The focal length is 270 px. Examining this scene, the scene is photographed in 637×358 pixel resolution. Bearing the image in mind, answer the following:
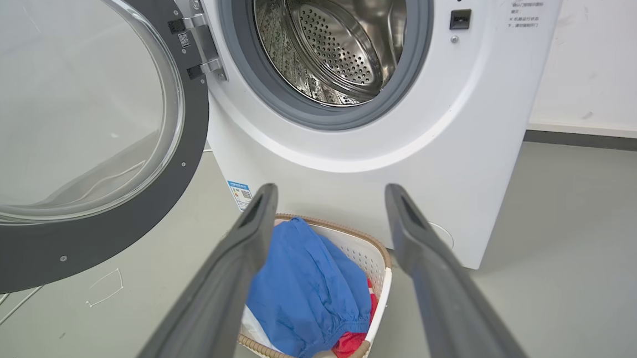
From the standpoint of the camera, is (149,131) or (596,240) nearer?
(149,131)

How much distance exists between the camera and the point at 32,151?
1.208ft

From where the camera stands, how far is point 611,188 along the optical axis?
68.3 cm

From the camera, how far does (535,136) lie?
0.88m

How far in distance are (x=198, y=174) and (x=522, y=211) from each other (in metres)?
1.06

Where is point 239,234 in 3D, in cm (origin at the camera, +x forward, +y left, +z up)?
(8.5, 2.5, -1.7)

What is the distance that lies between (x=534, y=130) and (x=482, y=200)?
0.65 metres

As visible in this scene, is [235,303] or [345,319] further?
[345,319]

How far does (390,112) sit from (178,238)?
27.57 inches

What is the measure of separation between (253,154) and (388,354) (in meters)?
0.47

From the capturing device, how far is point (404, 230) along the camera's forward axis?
0.287ft

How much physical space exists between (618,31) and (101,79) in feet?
3.79

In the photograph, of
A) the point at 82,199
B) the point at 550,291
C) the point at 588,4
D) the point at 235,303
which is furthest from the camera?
the point at 588,4

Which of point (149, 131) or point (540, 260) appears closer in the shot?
point (149, 131)

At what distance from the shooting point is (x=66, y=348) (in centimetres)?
57.9

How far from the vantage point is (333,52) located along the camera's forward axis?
791 mm

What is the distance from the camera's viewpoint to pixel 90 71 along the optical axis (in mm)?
390

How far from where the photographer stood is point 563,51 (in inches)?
28.25

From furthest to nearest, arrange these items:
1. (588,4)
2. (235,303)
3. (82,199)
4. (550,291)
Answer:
1. (588,4)
2. (550,291)
3. (82,199)
4. (235,303)

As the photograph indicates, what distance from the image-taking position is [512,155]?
1.221 feet

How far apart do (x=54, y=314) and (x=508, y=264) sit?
1.08m

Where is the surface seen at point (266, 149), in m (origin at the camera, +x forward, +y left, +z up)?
(0.579, 0.111, 0.063)

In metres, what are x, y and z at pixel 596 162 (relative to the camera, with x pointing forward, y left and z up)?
(0.767, -0.835, 0.050)
